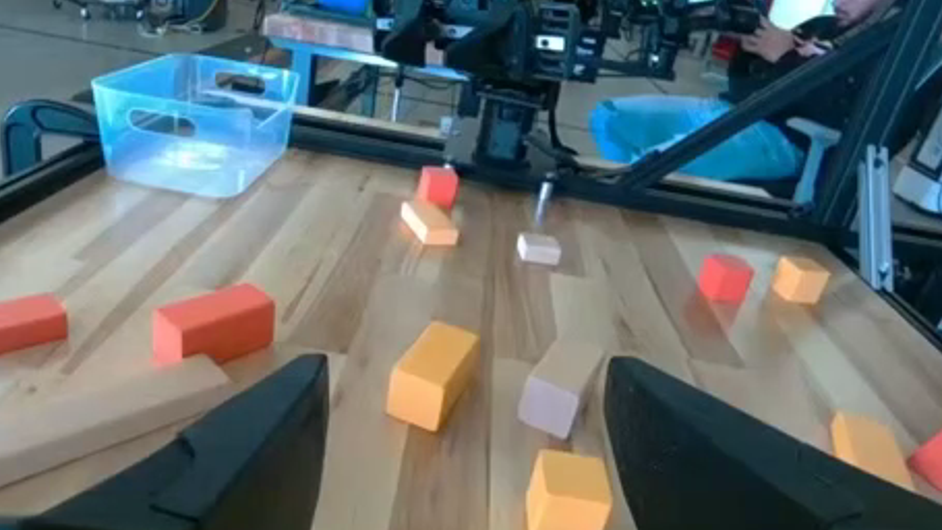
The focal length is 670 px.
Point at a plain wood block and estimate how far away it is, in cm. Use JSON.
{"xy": [3, 450], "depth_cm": 28.1}
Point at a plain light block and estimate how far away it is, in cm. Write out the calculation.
Location: (564, 373)
Opposite edges: (532, 372), (585, 395)
Span in the image = sqrt((585 - 532)**2 + (395 - 372)**2) = 58 px
Actual span ~ 3.0 cm
Distance from the camera = focal length * actual span / span in the image = 670 * 3.0 / 58 = 34.7 cm
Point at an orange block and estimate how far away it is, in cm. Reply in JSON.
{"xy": [3, 328], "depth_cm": 35.3}
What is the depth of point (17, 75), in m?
3.557
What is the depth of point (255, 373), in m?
0.375
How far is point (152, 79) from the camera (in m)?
0.652
